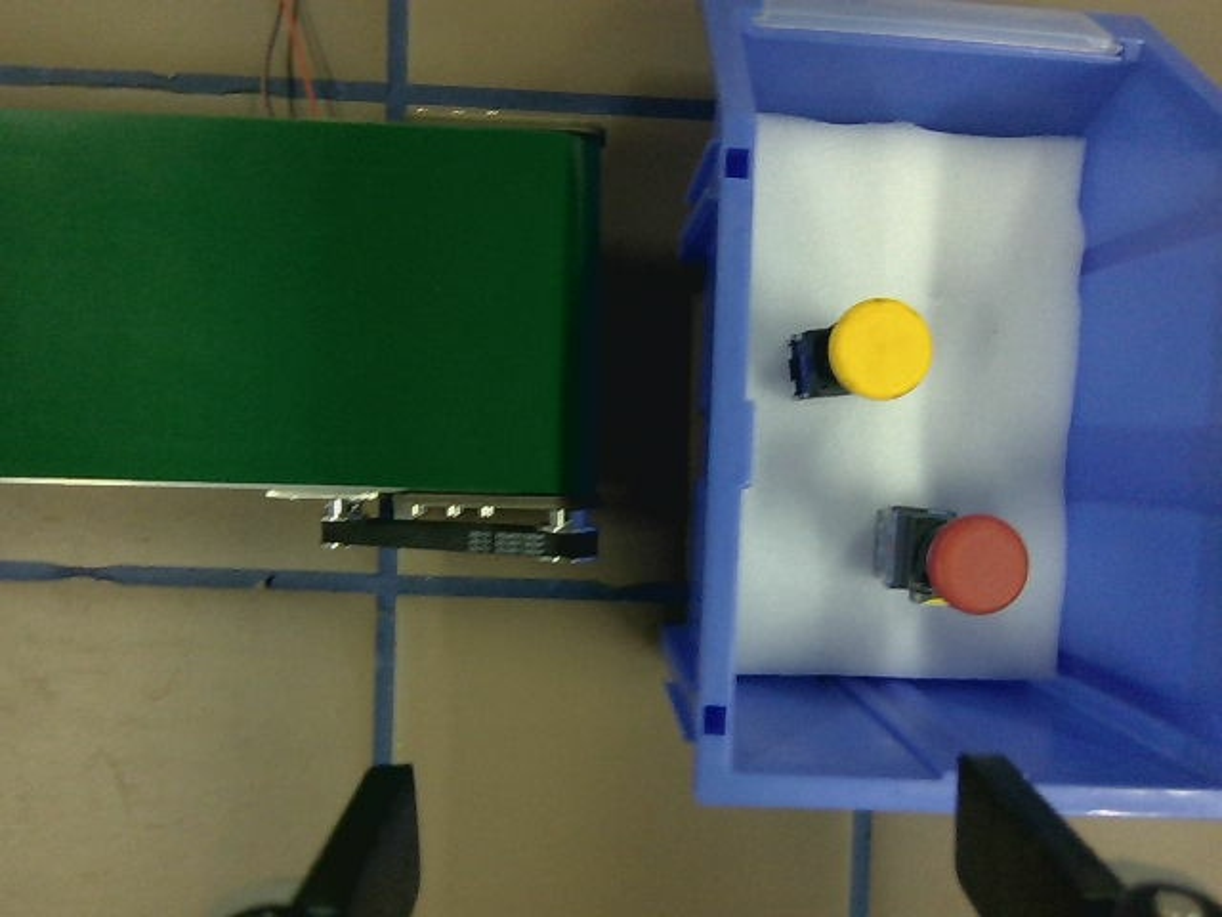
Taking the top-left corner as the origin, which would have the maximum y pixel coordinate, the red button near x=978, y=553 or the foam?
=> the red button
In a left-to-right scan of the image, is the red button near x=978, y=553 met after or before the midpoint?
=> after
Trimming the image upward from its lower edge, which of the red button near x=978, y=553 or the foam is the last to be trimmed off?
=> the foam
